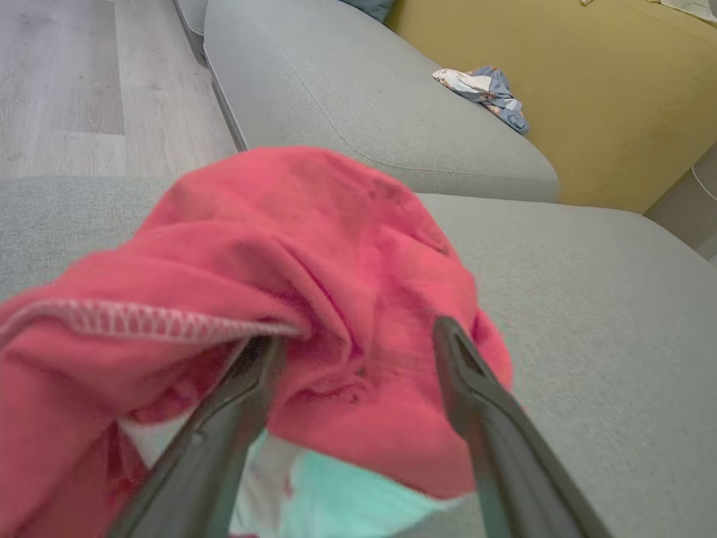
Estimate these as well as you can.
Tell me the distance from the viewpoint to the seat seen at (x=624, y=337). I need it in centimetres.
36.4cm
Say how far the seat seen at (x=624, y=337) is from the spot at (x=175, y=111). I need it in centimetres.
122.3cm
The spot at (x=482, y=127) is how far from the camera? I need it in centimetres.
73.1cm
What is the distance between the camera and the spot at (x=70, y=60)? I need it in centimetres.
111.5cm
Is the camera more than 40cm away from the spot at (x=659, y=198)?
yep
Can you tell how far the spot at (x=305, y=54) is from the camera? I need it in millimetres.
754mm
